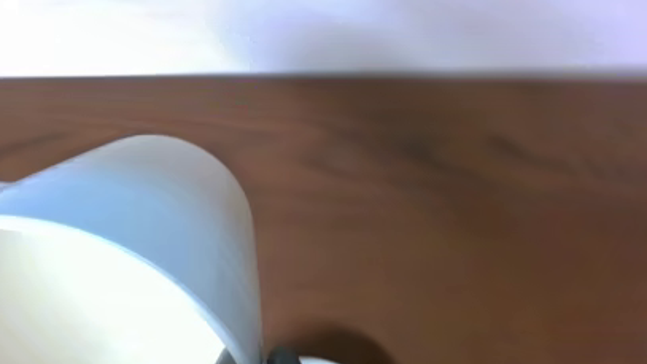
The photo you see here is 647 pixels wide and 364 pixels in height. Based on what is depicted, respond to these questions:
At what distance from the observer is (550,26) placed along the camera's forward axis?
0.467 meters

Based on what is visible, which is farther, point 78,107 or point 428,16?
point 78,107

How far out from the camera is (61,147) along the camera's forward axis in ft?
1.575

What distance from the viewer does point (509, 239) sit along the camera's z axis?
18.08 inches

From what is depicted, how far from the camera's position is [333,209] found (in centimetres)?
46.5

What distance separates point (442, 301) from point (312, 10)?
264mm

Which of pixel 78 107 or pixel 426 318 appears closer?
pixel 426 318

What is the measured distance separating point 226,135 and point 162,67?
0.099 m

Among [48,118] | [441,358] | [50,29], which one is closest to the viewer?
[441,358]

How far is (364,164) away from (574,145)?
0.188m

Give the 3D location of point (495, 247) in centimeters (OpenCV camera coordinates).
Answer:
(14.2, 5.6, 45.6)

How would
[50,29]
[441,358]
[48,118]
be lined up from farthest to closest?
[48,118]
[50,29]
[441,358]

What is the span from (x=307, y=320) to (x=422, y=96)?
9.46 inches

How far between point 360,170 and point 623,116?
0.807ft

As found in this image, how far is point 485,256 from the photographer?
453 millimetres

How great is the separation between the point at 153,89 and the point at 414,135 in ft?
0.854

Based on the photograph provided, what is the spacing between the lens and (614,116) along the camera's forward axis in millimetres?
510

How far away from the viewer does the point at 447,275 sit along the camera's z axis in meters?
0.444

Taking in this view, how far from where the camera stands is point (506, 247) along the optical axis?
0.457 m

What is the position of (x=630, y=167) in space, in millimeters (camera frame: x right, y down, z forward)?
(265, -12, 490)

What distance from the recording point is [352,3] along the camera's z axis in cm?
43.3

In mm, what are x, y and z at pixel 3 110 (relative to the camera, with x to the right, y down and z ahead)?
(-330, -75, 495)

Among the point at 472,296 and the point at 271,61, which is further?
the point at 271,61
